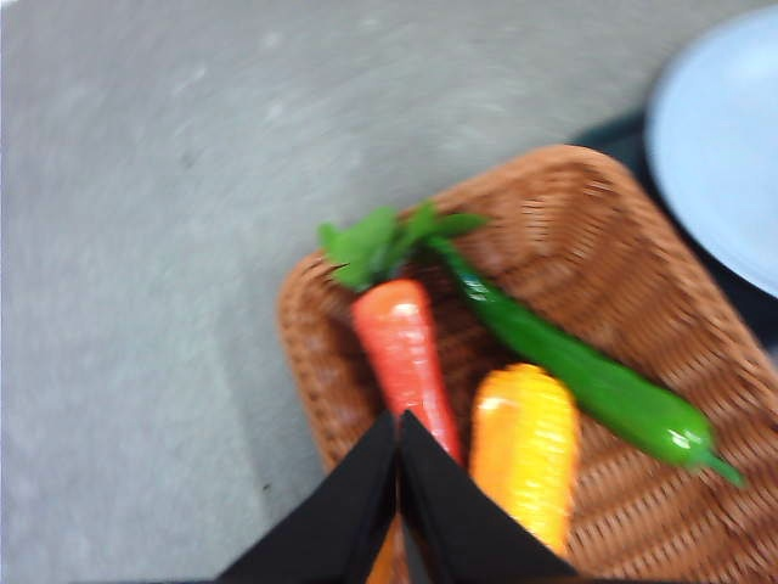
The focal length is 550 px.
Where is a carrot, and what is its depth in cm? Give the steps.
Position in the image: (401, 347)
Edges: (378, 381), (441, 367)
Apparent span = √((441 - 378)² + (381 - 367)²) = 65 px
Real span ≈ 3.3 cm
Depth = focal length · real span / apparent span = 550 · 3.3 / 65 = 27.9 cm
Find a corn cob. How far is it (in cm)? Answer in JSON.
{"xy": [526, 449], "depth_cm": 25.0}
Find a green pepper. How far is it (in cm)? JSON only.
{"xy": [584, 377], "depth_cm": 27.6}
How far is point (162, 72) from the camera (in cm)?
47.4
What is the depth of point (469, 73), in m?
0.412
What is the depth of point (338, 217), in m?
0.385
